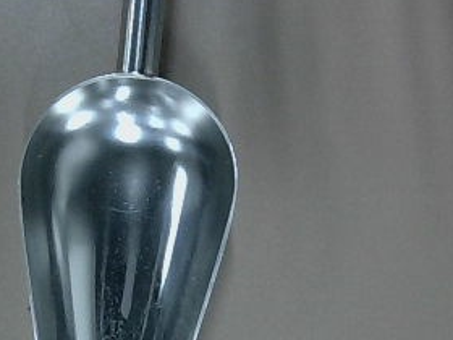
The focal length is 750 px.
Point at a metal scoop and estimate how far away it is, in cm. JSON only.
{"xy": [130, 164], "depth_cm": 33.1}
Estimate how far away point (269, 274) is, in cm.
37.6
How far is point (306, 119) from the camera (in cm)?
37.8
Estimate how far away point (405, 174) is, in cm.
38.1
